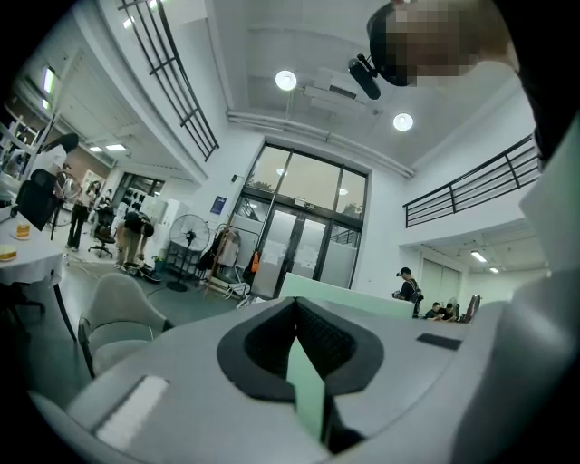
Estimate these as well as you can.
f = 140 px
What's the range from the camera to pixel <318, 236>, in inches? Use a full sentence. From the lens, pixel <318, 236> is about 128.4 inches away.
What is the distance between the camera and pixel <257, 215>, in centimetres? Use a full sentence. The estimated depth of pixel <257, 215> from the camera is 324.0 centimetres.
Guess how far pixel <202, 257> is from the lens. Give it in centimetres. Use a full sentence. The distance from the camera to pixel <202, 257> is 248.2 centimetres.
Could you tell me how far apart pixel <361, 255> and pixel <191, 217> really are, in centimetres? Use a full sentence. From pixel <361, 255> to pixel <191, 217> it is 368.1 centimetres.
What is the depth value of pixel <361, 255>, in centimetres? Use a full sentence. The z-distance from the camera to pixel <361, 255> is 305.9 centimetres.
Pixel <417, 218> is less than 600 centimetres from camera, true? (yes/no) yes
